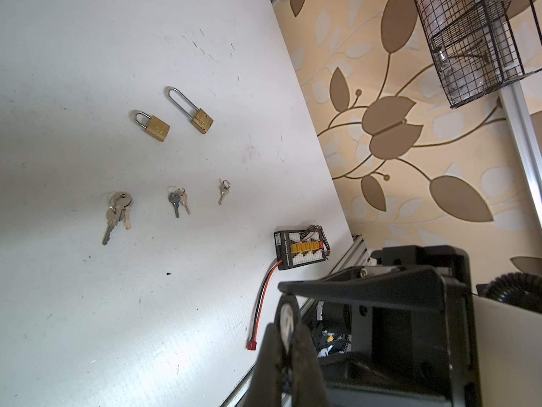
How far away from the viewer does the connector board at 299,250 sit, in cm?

45.9 centimetres

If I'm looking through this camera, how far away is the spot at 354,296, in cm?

11.1 centimetres

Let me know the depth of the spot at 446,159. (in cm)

54.4 centimetres

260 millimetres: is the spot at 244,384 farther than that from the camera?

yes

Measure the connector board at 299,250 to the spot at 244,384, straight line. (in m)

0.217 metres

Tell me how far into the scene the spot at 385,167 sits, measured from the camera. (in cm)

63.9 centimetres

